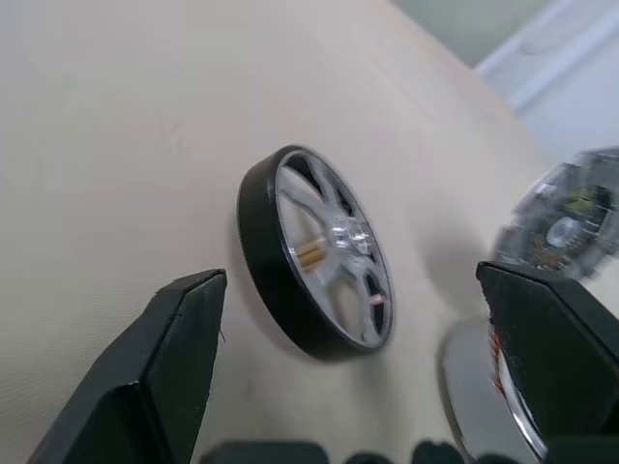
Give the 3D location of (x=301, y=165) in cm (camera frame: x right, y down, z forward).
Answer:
(-0.3, -2.7, 14.9)

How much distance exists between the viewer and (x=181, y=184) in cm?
13.0

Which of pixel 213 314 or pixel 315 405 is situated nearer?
pixel 213 314

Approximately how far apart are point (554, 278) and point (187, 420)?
79 millimetres

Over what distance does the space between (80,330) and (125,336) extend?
3.2 cm

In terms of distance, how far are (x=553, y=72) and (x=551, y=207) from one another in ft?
2.922

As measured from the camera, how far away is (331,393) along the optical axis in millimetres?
130

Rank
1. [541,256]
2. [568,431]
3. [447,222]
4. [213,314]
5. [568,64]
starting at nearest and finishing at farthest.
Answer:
1. [568,431]
2. [213,314]
3. [541,256]
4. [447,222]
5. [568,64]

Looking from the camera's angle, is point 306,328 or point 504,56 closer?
point 306,328

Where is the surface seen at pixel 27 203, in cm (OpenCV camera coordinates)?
(-7.1, -0.8, 9.6)

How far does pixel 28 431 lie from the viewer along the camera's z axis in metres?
0.076

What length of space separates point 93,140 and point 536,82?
1020 millimetres

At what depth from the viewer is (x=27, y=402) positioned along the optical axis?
78 millimetres

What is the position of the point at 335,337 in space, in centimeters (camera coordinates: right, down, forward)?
(0.8, 3.1, 11.4)

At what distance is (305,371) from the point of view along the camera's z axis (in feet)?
0.417

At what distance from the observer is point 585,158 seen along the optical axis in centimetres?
16.6

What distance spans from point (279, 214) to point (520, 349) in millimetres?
71

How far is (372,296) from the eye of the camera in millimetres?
154

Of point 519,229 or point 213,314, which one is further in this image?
point 519,229

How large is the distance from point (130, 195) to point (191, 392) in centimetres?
6.6

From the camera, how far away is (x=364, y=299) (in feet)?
0.492

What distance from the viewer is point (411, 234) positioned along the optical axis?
22.2 cm

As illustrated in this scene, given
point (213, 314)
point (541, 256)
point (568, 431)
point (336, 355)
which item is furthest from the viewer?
point (541, 256)
